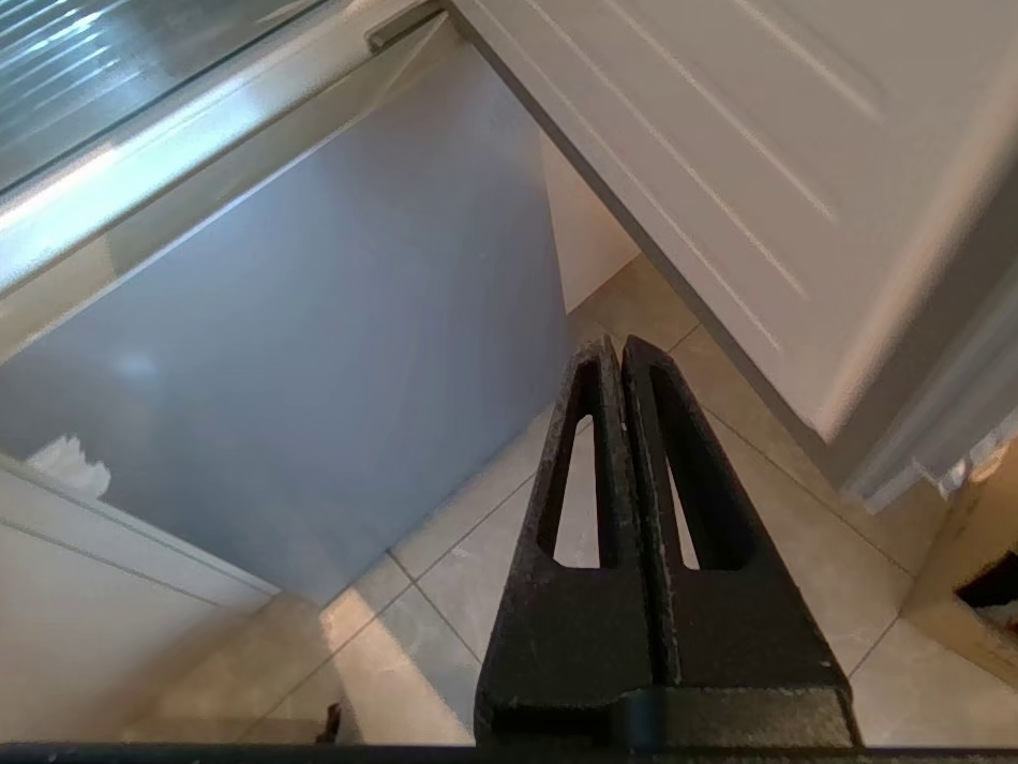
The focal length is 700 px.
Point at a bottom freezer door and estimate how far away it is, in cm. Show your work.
Location: (280, 345)
Edges: (124, 510), (543, 177)
Size in pixels = √((543 - 124)² + (510 - 177)²) = 535 px
True size ≈ 61.4 cm
Distance = focal length · true size / size in pixels = 700 · 61.4 / 535 = 80.3 cm
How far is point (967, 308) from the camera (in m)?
0.262
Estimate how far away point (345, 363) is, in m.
0.835
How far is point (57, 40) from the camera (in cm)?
51.8
